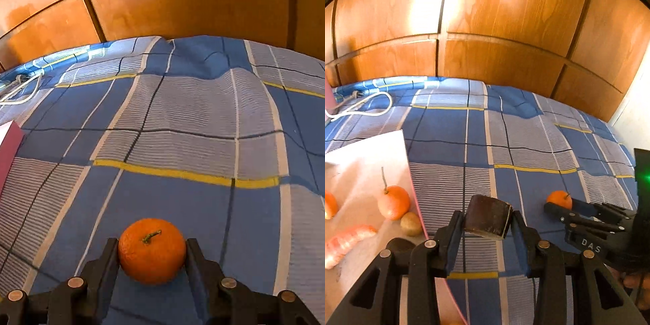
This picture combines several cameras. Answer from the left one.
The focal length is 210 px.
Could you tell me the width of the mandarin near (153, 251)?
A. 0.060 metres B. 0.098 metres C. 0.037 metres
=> C
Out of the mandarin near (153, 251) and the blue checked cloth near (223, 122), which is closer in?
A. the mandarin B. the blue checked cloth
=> A
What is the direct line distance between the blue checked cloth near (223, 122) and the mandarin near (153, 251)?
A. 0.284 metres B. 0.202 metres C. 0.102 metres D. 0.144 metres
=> D
